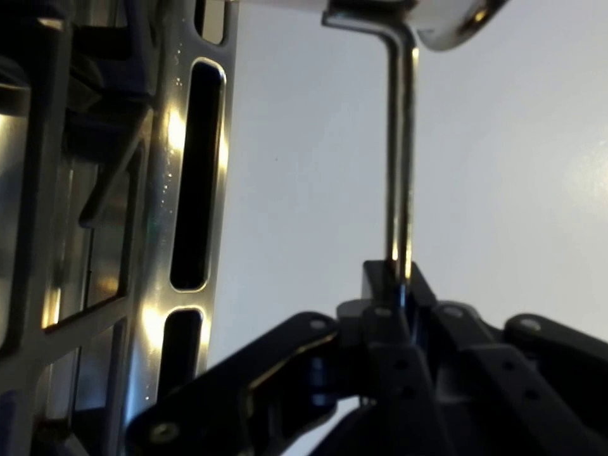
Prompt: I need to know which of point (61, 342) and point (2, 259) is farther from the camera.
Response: point (2, 259)

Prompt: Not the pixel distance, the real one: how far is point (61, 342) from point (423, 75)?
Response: 28.8cm

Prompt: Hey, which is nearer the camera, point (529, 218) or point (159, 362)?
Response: point (159, 362)

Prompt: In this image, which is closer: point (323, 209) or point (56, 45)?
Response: point (56, 45)

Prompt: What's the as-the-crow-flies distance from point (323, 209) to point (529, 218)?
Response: 15.6cm

